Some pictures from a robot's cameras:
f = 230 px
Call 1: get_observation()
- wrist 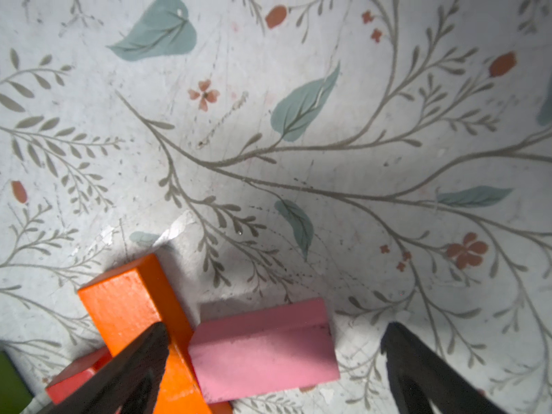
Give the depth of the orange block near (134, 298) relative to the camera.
Roughly 9.6 cm
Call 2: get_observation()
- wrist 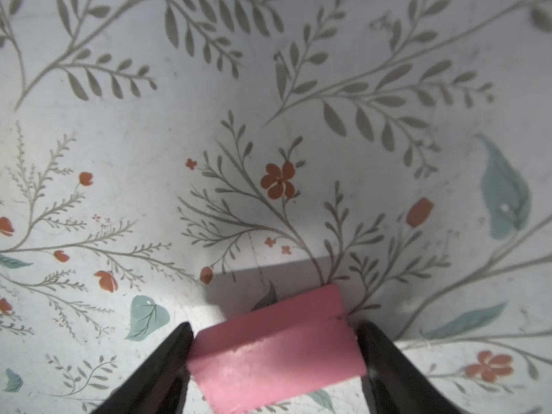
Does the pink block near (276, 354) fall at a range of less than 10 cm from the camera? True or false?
True
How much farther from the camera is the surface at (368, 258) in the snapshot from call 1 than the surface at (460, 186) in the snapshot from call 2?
3.0 cm
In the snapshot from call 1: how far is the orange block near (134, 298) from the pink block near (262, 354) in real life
Roughly 5.7 cm
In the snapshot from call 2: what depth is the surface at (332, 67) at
Roughly 6.8 cm
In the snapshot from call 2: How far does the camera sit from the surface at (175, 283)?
Roughly 10.5 cm
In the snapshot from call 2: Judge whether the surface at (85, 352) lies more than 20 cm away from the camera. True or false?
False
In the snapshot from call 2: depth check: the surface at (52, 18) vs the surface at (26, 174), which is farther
The surface at (26, 174)
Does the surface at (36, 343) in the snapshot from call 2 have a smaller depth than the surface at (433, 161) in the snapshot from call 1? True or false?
False
